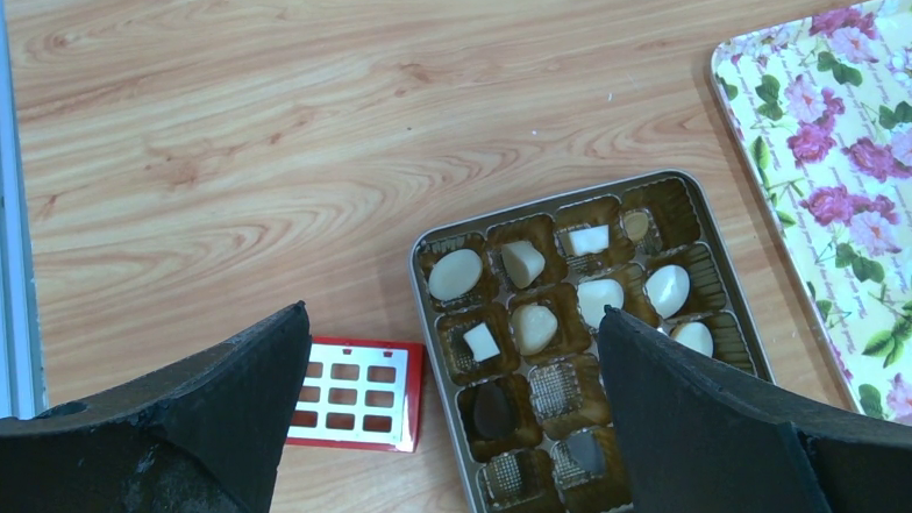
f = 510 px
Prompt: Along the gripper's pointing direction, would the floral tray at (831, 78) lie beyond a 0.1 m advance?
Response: Yes

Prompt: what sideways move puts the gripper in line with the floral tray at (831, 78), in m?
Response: Right: 0.282 m

